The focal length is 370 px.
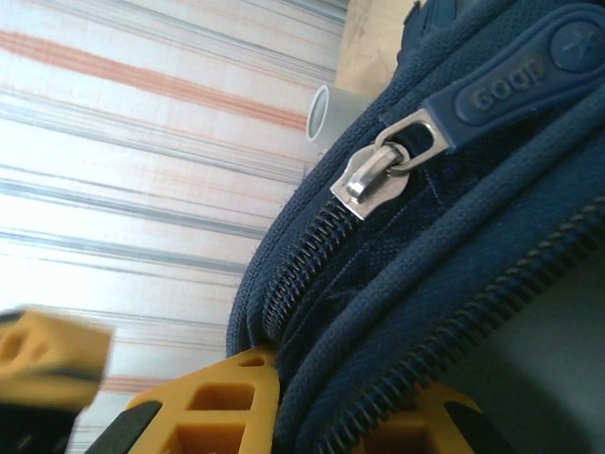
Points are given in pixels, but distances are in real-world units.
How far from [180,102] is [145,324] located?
0.400 meters

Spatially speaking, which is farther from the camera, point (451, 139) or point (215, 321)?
point (215, 321)

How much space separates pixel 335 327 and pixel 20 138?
0.716 metres

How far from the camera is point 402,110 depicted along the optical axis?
71 millimetres

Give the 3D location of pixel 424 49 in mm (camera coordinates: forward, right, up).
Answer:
(72, 24, 34)

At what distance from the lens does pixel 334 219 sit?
7.1 cm

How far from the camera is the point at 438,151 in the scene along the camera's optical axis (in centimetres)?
6.3

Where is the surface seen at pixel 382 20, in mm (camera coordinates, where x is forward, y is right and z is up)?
(522, 111, 293)

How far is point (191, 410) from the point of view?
6.1cm

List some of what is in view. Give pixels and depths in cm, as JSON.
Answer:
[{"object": "zip", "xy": [302, 255], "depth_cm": 7.4}]

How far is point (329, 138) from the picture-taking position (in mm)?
470

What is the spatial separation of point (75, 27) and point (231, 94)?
0.883 ft

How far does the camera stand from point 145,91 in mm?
640

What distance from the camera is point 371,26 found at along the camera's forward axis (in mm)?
553

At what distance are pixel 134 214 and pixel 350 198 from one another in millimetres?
647

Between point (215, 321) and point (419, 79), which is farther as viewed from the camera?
point (215, 321)

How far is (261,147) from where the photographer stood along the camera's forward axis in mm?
705

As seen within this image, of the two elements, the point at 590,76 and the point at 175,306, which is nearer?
the point at 590,76
